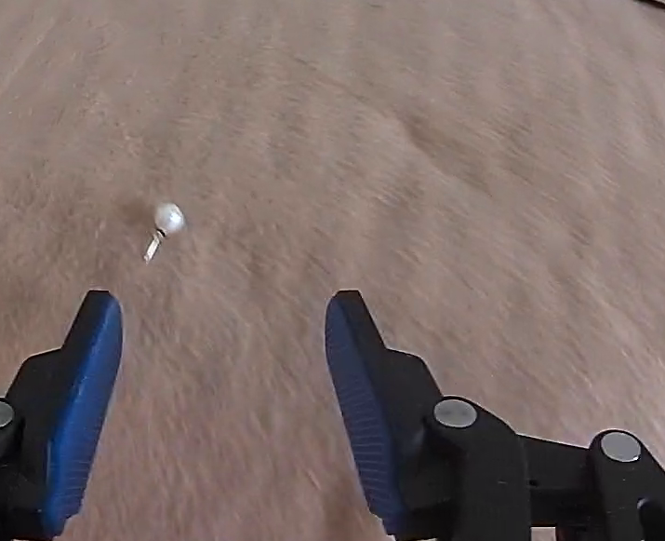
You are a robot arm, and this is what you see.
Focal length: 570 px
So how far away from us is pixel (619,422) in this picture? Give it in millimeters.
157 mm
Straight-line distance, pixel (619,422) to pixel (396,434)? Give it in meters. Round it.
0.11 m
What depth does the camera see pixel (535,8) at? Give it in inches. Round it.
9 in
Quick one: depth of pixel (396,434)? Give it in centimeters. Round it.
8 cm
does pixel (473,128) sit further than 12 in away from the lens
No
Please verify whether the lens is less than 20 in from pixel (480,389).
Yes
